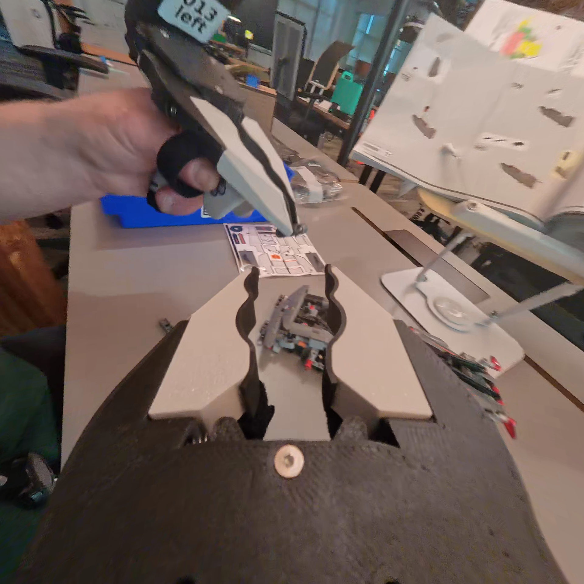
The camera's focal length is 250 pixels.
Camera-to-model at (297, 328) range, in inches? 11 inches
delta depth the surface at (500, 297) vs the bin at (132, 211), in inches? 7 inches
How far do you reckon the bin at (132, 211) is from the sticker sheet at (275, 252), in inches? 9 inches
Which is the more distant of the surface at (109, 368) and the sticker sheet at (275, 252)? the sticker sheet at (275, 252)
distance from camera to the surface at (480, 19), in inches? 14 inches
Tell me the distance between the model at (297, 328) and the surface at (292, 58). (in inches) 64 inches
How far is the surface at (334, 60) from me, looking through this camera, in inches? 97 inches
